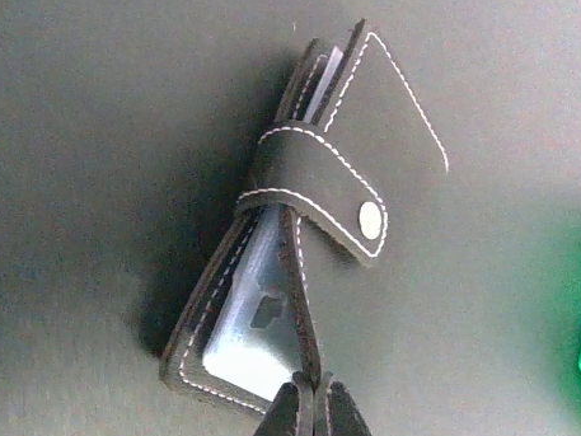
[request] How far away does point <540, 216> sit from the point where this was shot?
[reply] 31.0 centimetres
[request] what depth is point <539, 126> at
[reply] 30.6 centimetres
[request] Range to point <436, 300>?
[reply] 21.6 centimetres
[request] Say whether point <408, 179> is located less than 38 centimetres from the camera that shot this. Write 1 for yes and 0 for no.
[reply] 1
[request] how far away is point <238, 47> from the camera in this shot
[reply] 13.9 centimetres
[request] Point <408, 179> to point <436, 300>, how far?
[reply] 8.3 centimetres
